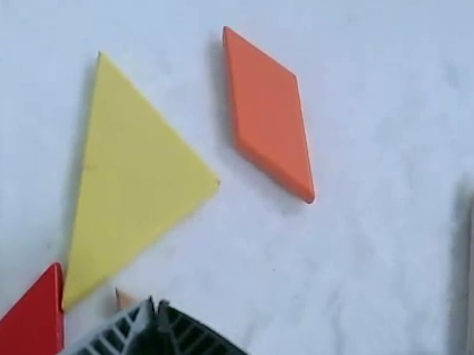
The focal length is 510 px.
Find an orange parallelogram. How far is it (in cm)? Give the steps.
Pixel: (266, 113)
Opposite edges: (232, 120), (302, 109)
Size in the image = √((302 - 232)² + (120 - 109)²) = 71 px
True size ≈ 2.6 cm
Depth = focal length × true size / size in the image = 510 × 2.6 / 71 = 18.7 cm
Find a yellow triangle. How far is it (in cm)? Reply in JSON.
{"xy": [126, 180], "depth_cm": 16.8}
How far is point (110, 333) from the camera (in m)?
0.11
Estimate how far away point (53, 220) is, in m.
0.17
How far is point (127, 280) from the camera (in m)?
0.17
